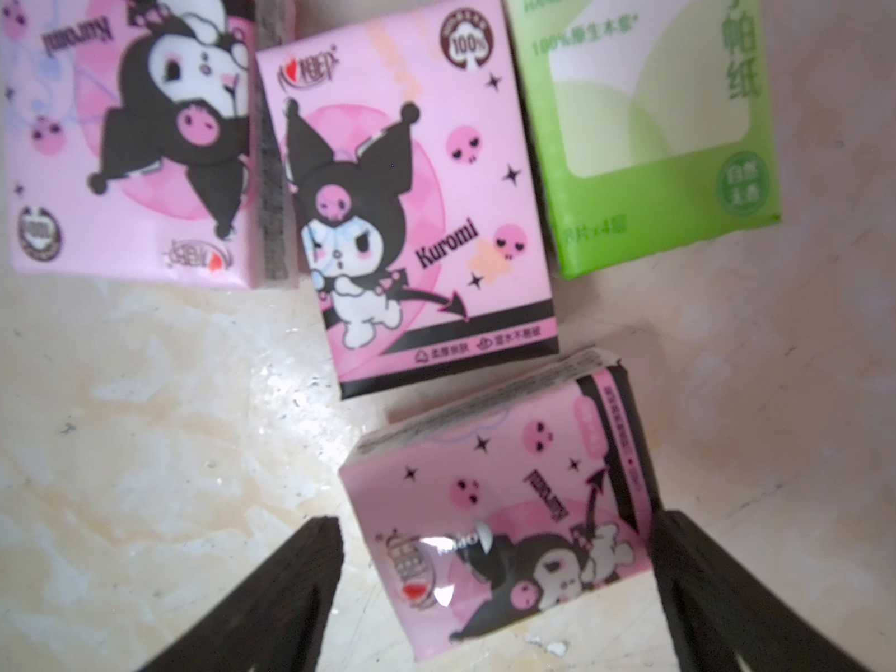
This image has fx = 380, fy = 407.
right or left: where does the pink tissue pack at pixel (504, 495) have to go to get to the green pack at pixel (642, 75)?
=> right
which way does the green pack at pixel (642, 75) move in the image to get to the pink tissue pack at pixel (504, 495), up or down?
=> down
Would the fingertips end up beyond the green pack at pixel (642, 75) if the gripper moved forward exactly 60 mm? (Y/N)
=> Y
